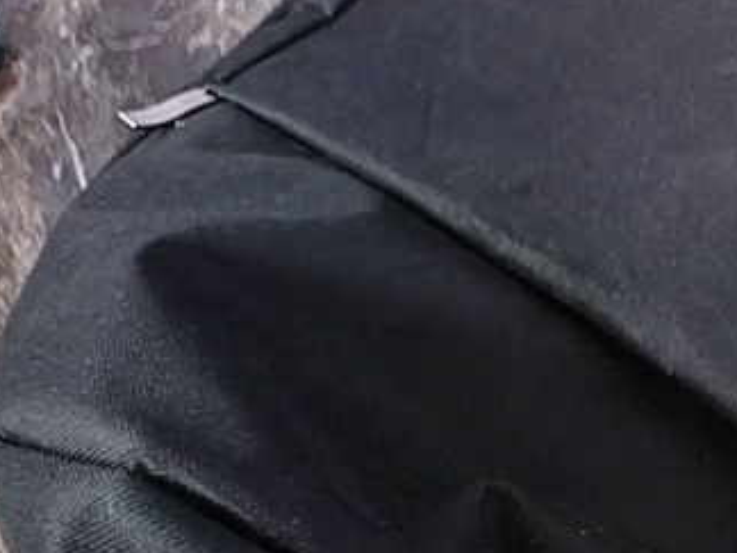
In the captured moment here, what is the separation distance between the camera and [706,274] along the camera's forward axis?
184 mm

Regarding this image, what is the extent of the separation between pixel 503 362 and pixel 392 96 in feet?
0.308

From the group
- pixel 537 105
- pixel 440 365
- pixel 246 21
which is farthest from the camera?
pixel 246 21

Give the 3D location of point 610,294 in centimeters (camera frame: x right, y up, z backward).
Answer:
(6.0, -0.4, -18.7)

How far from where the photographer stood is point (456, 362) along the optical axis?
17.8 cm

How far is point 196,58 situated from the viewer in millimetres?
409

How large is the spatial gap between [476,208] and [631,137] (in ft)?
0.168

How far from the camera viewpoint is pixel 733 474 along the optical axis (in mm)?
162

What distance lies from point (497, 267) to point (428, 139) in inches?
1.80

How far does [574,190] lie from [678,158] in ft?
0.106

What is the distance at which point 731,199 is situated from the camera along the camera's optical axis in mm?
194

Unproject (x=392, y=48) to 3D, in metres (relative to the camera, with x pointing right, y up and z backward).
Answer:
(0.007, 0.073, -0.243)

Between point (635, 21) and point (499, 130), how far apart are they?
0.217ft

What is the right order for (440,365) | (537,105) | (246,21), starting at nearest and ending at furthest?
(440,365)
(537,105)
(246,21)

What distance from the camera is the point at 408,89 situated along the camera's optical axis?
23.3cm

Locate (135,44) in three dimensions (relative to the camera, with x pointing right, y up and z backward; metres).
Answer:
(-0.140, 0.138, -0.438)

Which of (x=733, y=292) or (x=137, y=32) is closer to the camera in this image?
(x=733, y=292)

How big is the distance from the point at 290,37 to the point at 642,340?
147 mm

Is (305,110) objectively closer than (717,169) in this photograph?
No

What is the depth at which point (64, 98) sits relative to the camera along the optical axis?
1.452 feet

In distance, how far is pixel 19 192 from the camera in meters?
0.421

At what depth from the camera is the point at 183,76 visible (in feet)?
1.335

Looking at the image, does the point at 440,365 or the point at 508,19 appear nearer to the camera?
the point at 440,365
